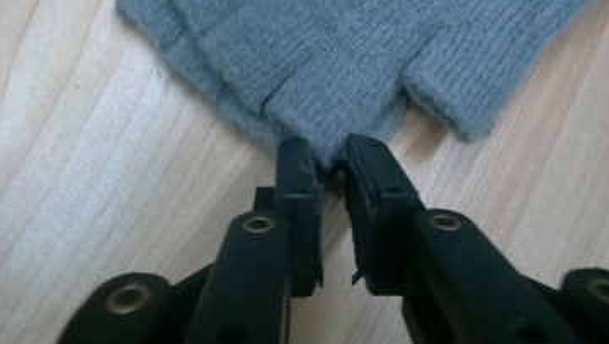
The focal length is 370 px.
Operator: What is the depth value of the glove located at (x=352, y=46), in centimetres?
Robot: 11.4 cm, roughly.
Operator: depth from camera for the spot at (x=53, y=55)
(in centimetres)
Robot: I'd estimate 10.9 cm.
Operator: Depth reading at the spot at (x=398, y=150), in centimetres?
Robot: 11.9 cm or so.
